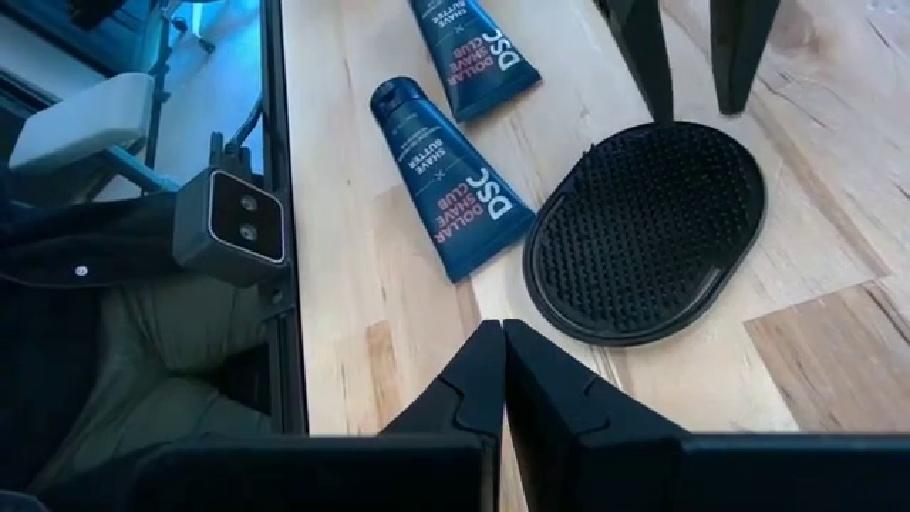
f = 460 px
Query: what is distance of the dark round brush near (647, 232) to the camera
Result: 173 millimetres
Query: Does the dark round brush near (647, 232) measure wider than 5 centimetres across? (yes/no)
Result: yes
